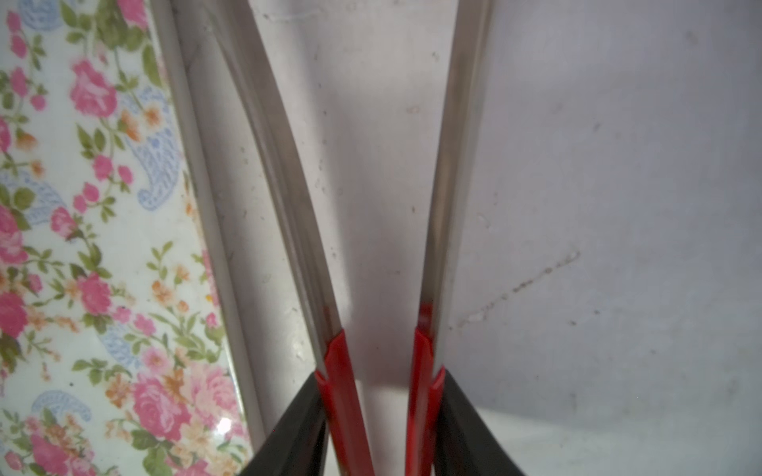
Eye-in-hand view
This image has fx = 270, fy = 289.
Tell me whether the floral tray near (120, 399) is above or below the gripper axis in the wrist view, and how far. down: 3.2 centimeters
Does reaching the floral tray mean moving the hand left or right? left
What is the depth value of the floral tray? 12.4 centimeters
